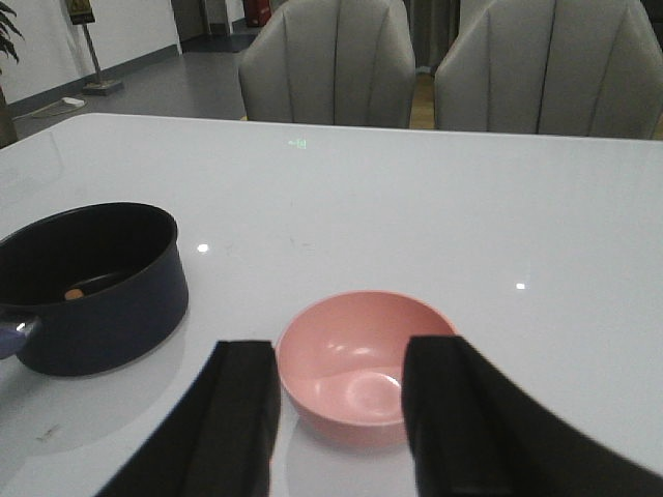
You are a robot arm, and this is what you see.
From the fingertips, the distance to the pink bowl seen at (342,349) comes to 12.1 inches.
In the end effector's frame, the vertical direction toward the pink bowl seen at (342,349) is down.
